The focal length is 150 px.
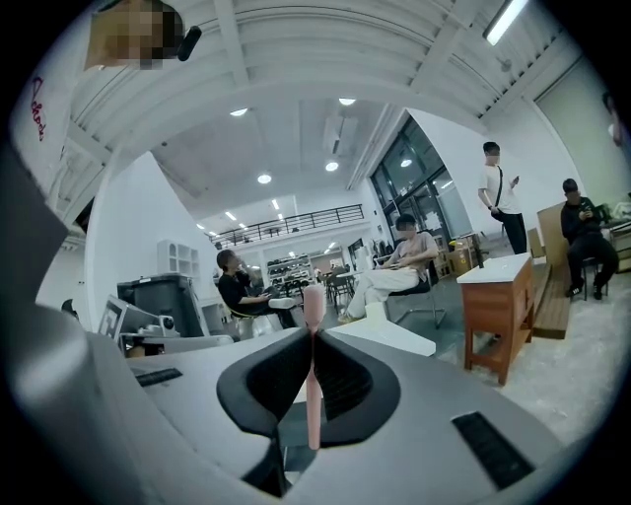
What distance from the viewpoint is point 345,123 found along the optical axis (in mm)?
3914

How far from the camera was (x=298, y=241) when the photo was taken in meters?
6.315

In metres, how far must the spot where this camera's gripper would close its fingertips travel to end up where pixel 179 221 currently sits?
3.847

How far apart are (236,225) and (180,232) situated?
172.70 inches

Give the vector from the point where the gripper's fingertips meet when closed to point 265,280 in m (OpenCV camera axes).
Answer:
(-2.113, 1.223, 5.890)

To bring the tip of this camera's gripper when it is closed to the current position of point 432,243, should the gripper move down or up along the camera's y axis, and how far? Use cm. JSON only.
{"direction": "up", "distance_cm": 12.0}

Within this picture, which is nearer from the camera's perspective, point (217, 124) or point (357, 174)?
point (217, 124)

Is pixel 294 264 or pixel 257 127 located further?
pixel 294 264

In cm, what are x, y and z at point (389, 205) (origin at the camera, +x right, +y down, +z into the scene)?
(294.2, -178.2, 545.3)

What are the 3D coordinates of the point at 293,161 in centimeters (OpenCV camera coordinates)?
(-95.9, -373.2, 565.5)

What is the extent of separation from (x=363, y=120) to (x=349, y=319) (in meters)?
5.777

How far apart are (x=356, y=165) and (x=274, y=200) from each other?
13.175ft

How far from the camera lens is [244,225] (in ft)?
21.970

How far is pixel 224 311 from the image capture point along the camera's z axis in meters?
3.248

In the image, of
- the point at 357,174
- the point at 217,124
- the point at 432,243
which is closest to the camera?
the point at 432,243

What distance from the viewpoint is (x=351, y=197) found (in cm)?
698.1

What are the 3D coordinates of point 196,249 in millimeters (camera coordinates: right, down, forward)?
(-2810, -28, 2950)

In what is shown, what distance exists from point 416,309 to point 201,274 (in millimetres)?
4120

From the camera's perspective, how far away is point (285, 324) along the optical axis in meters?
1.676

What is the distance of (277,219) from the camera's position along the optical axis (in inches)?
269.68

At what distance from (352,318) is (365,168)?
6.222 meters

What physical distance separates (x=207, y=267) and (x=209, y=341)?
416.2 centimetres

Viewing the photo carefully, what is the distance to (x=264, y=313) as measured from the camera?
5.201 ft

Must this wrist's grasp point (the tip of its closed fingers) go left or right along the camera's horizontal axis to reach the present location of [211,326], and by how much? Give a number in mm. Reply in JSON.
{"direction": "left", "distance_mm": 2193}

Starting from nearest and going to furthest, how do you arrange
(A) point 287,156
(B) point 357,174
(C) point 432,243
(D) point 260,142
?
(C) point 432,243
(D) point 260,142
(A) point 287,156
(B) point 357,174

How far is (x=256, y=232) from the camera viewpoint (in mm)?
6585
